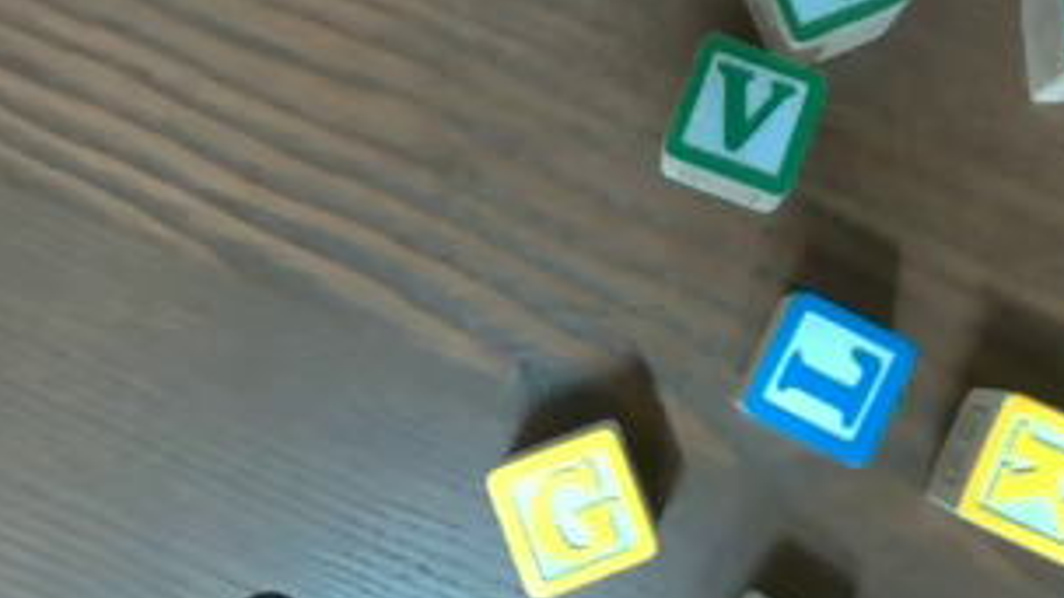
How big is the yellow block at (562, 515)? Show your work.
True size ≈ 3.1 cm
Edges: (505, 537), (639, 488)
Apparent size = √((639 − 505)² + (537 − 488)²) = 143 px
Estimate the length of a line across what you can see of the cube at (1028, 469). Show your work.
True size ≈ 3.0 cm
Edges: (999, 536), (1054, 412)
Apparent size = √((1054 − 999)² + (536 − 412)²) = 136 px
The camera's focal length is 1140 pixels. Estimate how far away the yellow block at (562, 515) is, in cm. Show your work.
Depth = focal length × true size / apparent size = 1140 × 3.1 / 143 = 24.7 cm
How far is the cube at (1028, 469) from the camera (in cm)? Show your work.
Depth = focal length × true size / apparent size = 1140 × 3.0 / 136 = 25.1 cm
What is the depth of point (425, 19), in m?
0.286
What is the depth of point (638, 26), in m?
0.288
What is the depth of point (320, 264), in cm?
28.1
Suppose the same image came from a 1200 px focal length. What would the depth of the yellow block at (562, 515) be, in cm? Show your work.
Depth = focal length × true size / apparent size = 1200 × 3.1 / 143 = 26.0 cm
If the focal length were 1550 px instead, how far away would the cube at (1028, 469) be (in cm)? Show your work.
Depth = focal length × true size / apparent size = 1550 × 3.0 / 136 = 34.2 cm
